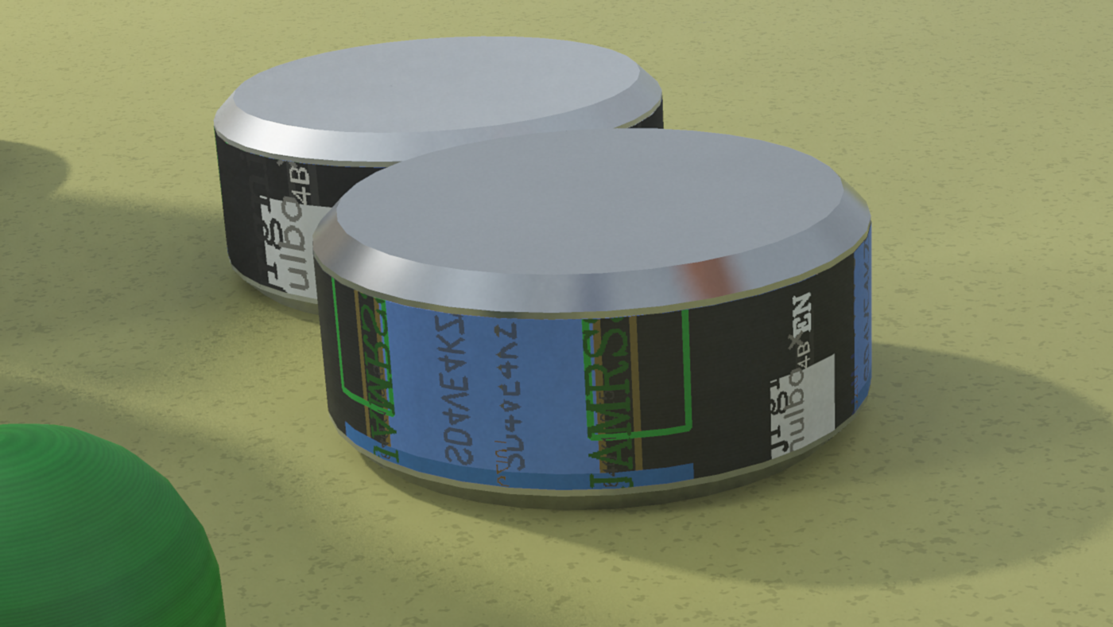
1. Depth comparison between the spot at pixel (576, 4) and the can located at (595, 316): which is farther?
the spot at pixel (576, 4)
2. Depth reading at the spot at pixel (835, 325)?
roughly 29.4 cm
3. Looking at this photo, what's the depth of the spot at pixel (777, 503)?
roughly 28.8 cm
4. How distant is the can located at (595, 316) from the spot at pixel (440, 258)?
roughly 2.6 cm
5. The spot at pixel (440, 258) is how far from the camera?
roughly 28.7 cm
